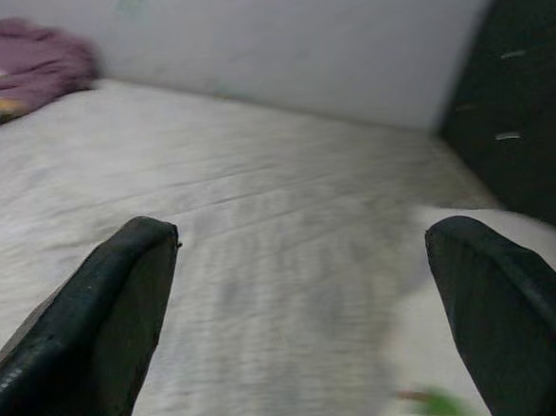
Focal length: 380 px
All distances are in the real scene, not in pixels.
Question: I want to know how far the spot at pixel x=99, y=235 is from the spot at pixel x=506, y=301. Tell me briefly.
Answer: Close to 66.7cm.

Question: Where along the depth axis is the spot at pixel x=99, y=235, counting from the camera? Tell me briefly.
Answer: About 64.4cm.

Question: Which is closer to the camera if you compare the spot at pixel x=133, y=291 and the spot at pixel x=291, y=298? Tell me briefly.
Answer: Closer: the spot at pixel x=133, y=291

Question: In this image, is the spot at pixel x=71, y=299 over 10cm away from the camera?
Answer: No

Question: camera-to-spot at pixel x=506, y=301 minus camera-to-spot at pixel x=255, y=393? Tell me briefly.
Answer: Looks like -38.1cm.

